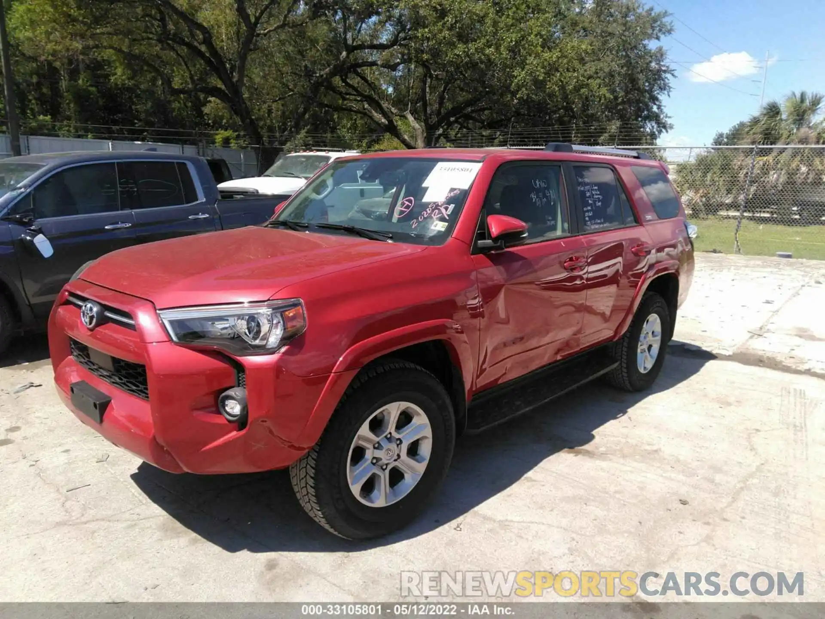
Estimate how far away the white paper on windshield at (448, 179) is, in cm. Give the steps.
Opposite edges: (422, 201), (481, 163)
Real size ≈ 41.7 cm
Size in pixels = √((481 − 422)² + (201 − 163)²) = 70 px
Focal length ≈ 620 px
Distance from the camera = focal length × real size / size in pixels = 620 × 41.7 / 70 = 369.3 cm
